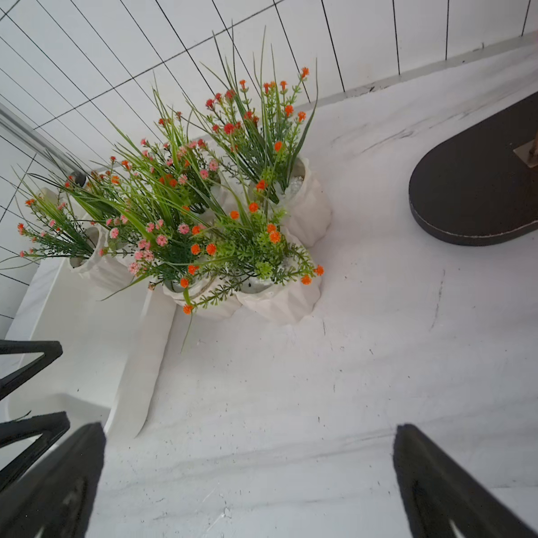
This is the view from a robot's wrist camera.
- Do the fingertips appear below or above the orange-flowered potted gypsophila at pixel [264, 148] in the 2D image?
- The fingertips appear below the orange-flowered potted gypsophila at pixel [264, 148] in the 2D image.
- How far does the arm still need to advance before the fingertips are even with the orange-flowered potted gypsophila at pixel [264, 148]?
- Close to 0.255 m.
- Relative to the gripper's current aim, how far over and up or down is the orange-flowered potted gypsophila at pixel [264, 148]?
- I'd say 0.014 m to the right and 0.054 m up.
